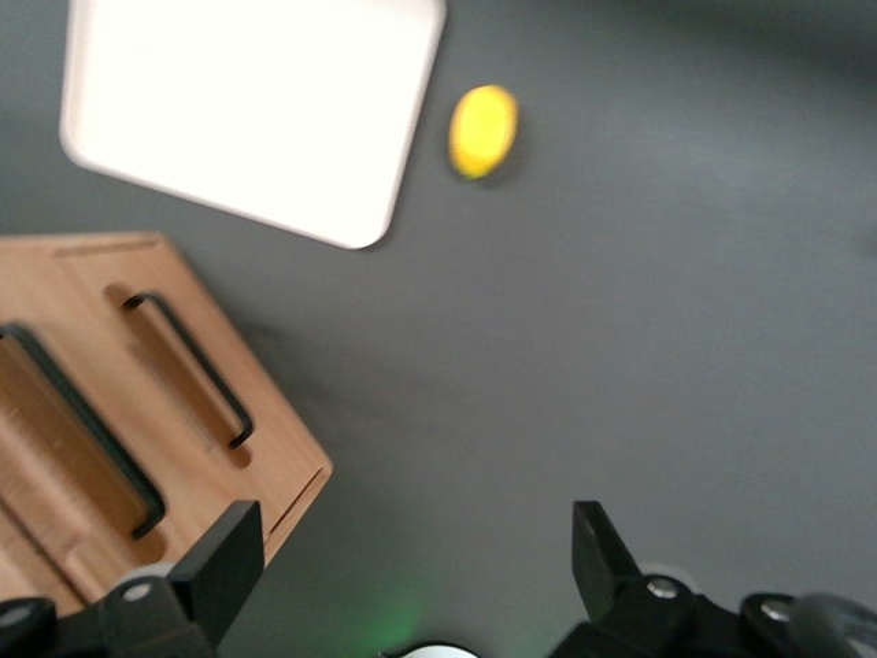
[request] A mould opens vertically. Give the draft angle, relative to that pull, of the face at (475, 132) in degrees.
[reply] ~84 degrees
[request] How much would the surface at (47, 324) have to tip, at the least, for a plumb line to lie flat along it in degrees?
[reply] ~4 degrees
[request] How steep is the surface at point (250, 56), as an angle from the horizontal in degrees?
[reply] ~0 degrees
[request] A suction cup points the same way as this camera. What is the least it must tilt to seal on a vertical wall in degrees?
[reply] ~74 degrees
